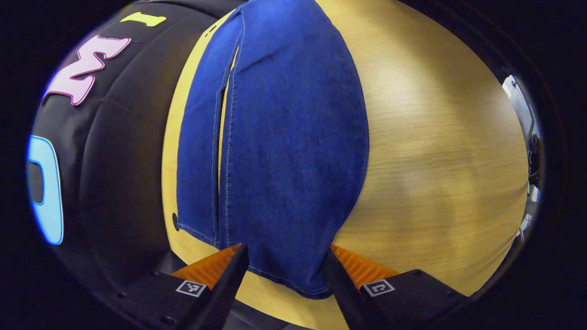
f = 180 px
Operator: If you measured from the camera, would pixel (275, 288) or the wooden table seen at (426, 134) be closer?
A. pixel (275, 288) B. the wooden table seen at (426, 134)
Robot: B.
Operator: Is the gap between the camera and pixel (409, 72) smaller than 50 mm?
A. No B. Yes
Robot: A.
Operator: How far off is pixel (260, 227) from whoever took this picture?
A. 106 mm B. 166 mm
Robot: B.
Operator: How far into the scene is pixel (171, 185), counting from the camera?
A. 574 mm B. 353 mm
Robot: B.
